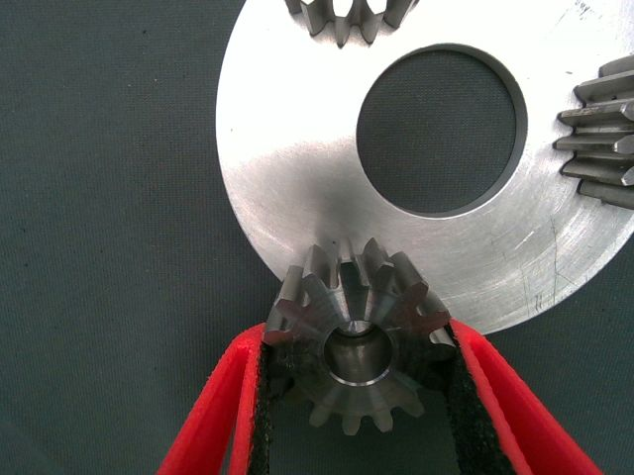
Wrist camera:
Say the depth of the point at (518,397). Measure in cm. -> About 7.0 cm.
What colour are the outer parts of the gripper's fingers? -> Bright red
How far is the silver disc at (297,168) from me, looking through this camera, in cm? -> About 11.9 cm.
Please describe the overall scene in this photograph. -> A gripper with two fingers holds a toothed metal gear with a hole through its centre. Beyond it, a flat metal plate with a large round opening lies on a dark surface. Two further toothed metal gears are partly visible at the edges of the view.
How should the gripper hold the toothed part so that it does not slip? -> Firmly, from opposite sides
